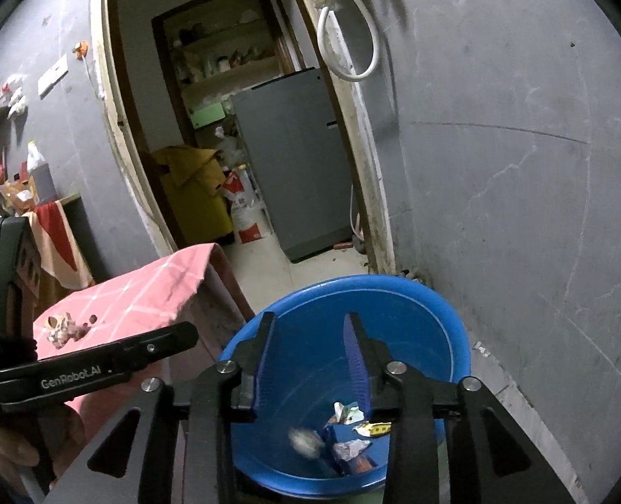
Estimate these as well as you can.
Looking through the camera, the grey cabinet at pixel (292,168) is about one hundred seven centimetres away.
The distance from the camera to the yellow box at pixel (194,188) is one hundred fifty-three centimetres.
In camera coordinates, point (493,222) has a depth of forty-four centimetres.
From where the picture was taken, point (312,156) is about one hundred seven centimetres away.
